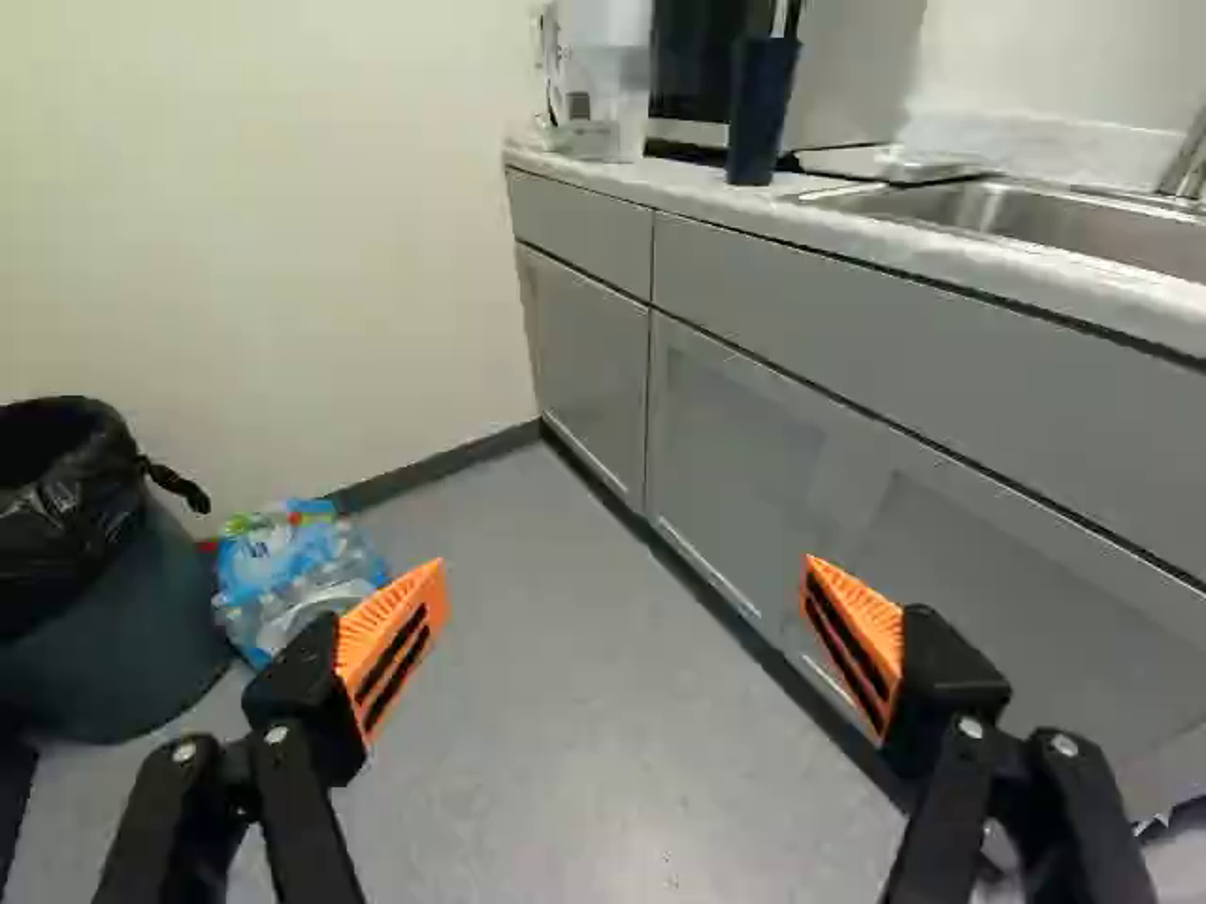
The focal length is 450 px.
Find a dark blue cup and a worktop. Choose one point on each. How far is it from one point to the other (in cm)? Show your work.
Dark blue cup: at (758, 112), depth ≈ 60.9 cm
Worktop: at (978, 257), depth ≈ 41.2 cm
Difference across the image ≈ 32.8 cm
Depth difference = 60.9 - 41.2 = 19.7 cm
Straight-line distance = √(difference across the image² + depth difference²) = √(32.8² + 19.7²) = 38.3 cm
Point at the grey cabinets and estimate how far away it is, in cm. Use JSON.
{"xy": [564, 358], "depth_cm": 119.6}
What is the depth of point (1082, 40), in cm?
66.5
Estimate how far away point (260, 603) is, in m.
0.878
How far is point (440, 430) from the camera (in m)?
1.353
